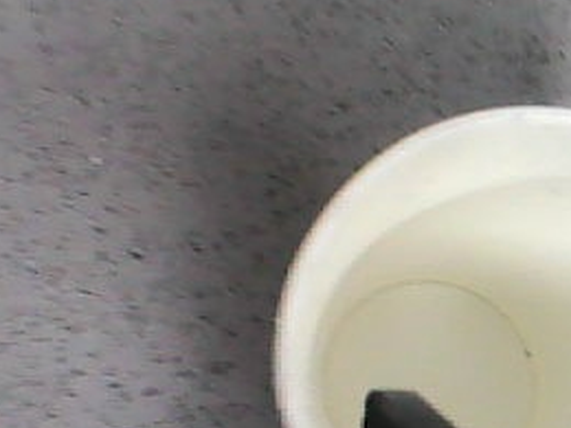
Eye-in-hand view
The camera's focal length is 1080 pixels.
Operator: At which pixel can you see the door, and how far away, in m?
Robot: I don't see a door.
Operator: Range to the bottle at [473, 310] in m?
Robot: There isn't a bottle in this view.
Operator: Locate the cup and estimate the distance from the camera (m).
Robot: [547, 345], 0.282 m
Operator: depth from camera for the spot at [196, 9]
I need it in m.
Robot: I'd estimate 0.329 m.
